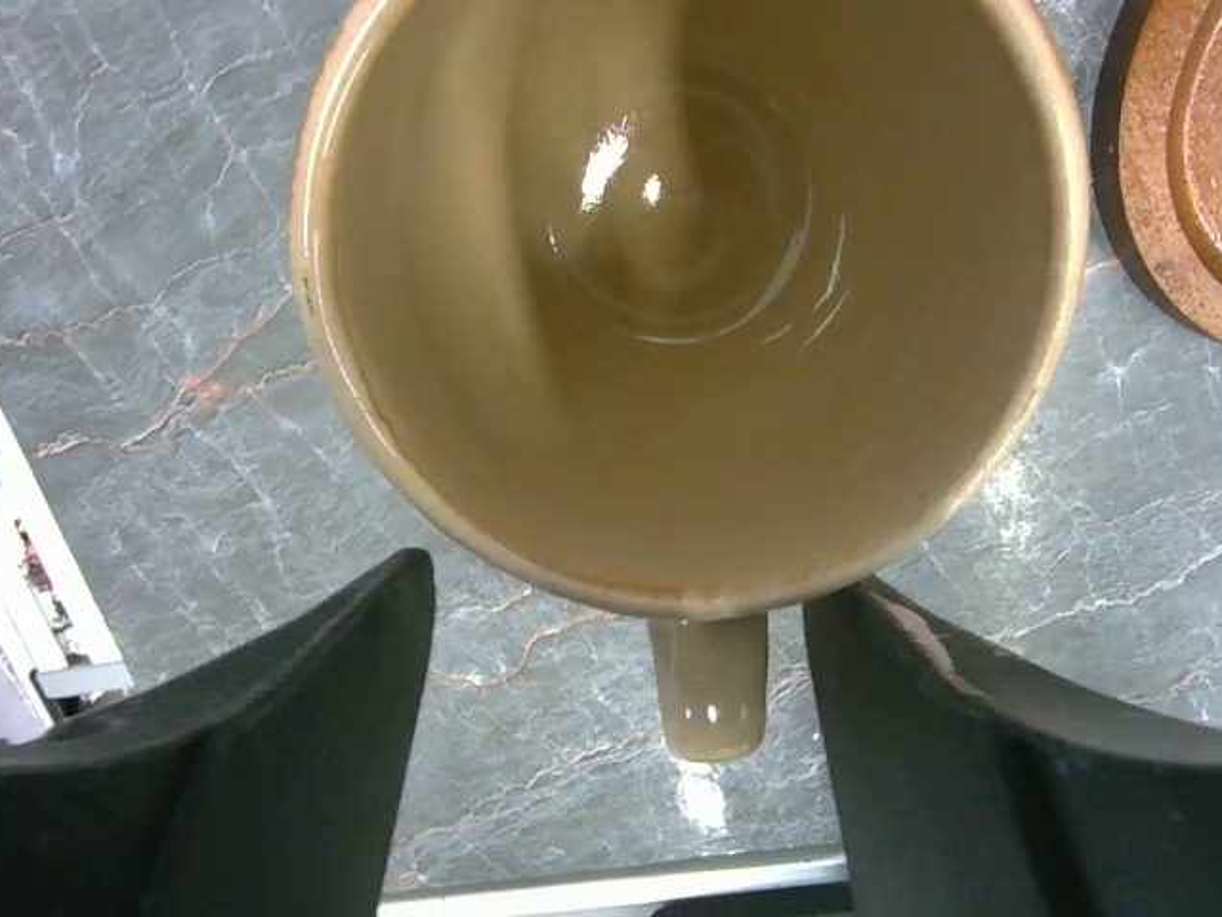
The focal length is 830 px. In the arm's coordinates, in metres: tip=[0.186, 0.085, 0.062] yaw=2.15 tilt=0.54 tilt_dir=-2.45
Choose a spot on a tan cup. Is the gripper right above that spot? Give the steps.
Tan cup: pixel (688, 277)
Where the gripper would land: (632, 458)
Gap right in the picture: about 0.013 m
Gap up in the picture: about 0.045 m
Picture right, in the arm's axes = (cos(yaw), sin(yaw)) = (cos(2.15), sin(2.15)) = (-0.547, 0.837)
Picture up, in the arm's axes = (-sin(yaw), cos(yaw)) = (-0.837, -0.547)
Move = gap right * picture right + gap up * picture up = 0.013 * (-0.547, 0.837) + 0.045 * (-0.837, -0.547) = (-0.045, -0.014) m
New position = tip + move = (0.186, 0.085) + (-0.045, -0.014) = (0.141, 0.071) m
Distance to move = sqrt((-0.045)^2 + (-0.014)^2) = 0.047 m
Lined up (within 0.02 m)? 0.047 >= 0.02, so no
